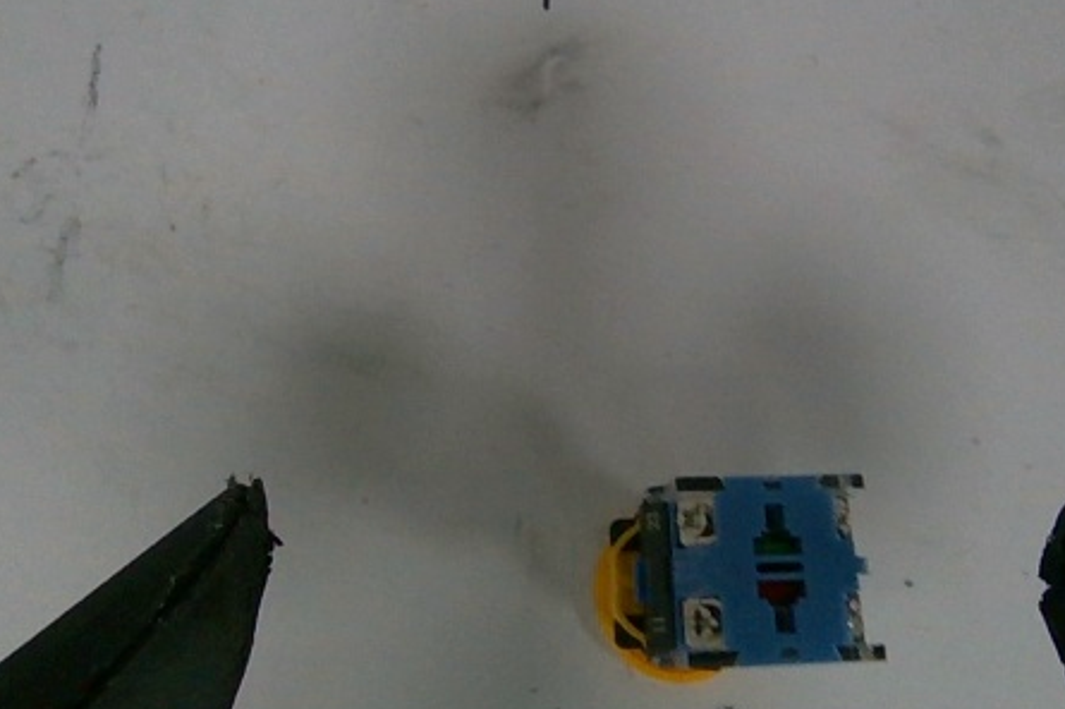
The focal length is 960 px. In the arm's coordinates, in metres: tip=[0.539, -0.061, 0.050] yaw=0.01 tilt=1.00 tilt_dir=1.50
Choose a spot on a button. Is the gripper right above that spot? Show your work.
Button: pixel (752, 571)
Spot straight below the gripper: (522, 637)
Offset right in the image ≈ 0.029 m
Offset up in the image ≈ 0.002 m
Image right, in the arm's axes = (cos(yaw), sin(yaw)) = (cos(0.01), sin(0.01)) = (1.000, 0.010)
Image up, in the arm's axes = (-sin(yaw), cos(yaw)) = (-0.010, 1.000)
Move = offset right × image right + offset up × image up = 0.029 × (1.000, 0.010) + 0.002 × (-0.010, 1.000) = (0.029, 0.002) m
Goal = tip + move = (0.539, -0.061) + (0.029, 0.002) = (0.568, -0.059) m
Distance to move = √(0.029² + 0.002²) = 0.029 m
Lined up (within 0.02 m)? 0.029 ≥ 0.02, so no
